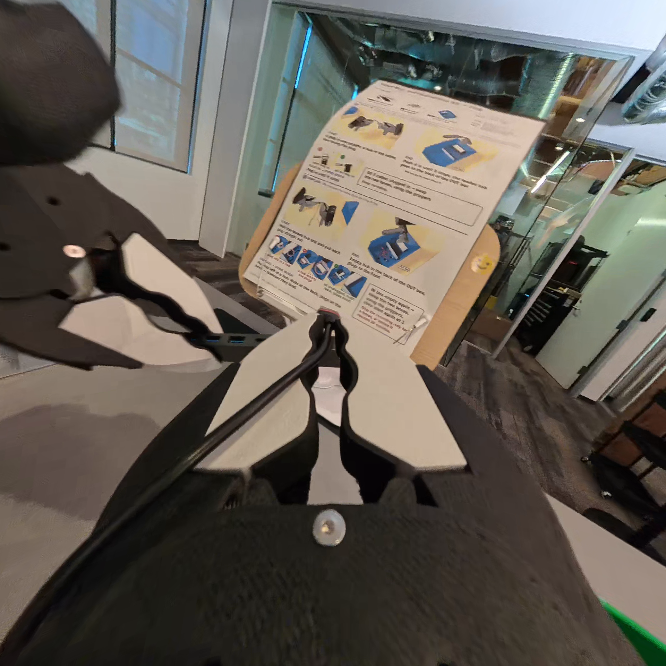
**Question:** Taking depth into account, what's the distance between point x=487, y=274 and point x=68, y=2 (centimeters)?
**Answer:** I'd say 325.3 centimeters.

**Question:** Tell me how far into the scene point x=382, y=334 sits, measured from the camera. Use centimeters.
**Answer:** I'd estimate 37.6 centimeters.

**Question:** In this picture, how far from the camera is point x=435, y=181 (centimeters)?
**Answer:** 37.6 centimeters or so.

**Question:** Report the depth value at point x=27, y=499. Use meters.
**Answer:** Close to 0.232 meters.

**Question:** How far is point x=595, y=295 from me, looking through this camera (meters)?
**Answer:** The depth is 3.671 meters.

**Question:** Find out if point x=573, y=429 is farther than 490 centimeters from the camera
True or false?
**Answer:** false

